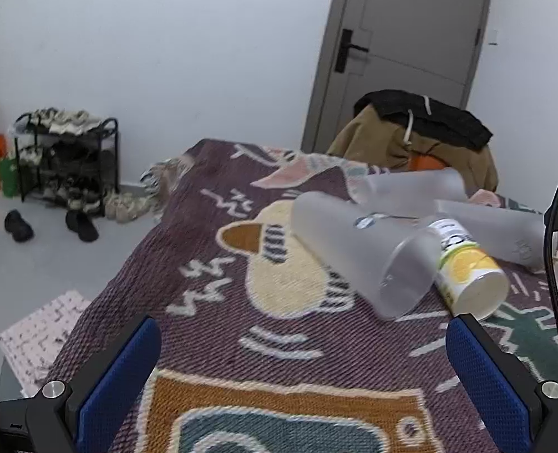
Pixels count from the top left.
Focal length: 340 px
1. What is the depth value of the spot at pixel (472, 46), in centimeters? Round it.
about 148 centimeters
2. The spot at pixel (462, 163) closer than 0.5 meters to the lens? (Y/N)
N
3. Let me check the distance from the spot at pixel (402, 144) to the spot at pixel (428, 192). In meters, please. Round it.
about 0.69 meters
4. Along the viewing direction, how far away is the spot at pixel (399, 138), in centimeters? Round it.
about 106 centimeters
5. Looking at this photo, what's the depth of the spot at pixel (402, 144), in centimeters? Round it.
about 107 centimeters
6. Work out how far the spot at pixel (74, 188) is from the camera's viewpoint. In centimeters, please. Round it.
about 160 centimeters
